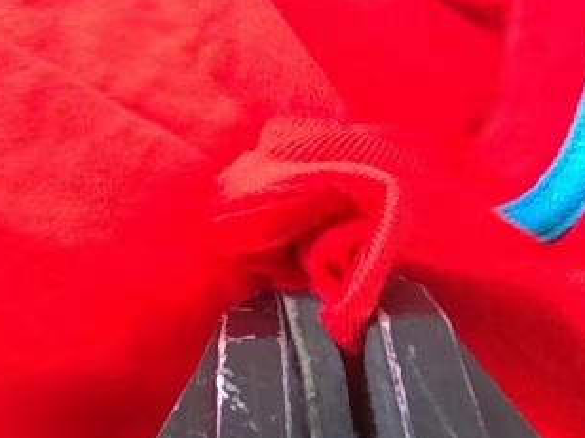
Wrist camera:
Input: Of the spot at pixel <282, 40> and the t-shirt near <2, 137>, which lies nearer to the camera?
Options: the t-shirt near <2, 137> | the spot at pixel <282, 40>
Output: the t-shirt near <2, 137>
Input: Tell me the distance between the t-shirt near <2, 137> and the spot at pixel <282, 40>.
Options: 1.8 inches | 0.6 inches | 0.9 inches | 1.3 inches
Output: 1.8 inches
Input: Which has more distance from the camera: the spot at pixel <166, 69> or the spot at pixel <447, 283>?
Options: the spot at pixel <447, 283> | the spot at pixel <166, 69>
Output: the spot at pixel <166, 69>
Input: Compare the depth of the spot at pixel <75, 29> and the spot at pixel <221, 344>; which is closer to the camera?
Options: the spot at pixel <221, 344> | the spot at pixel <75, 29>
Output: the spot at pixel <221, 344>
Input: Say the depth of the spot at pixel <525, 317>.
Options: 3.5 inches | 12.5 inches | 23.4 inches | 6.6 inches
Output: 3.5 inches
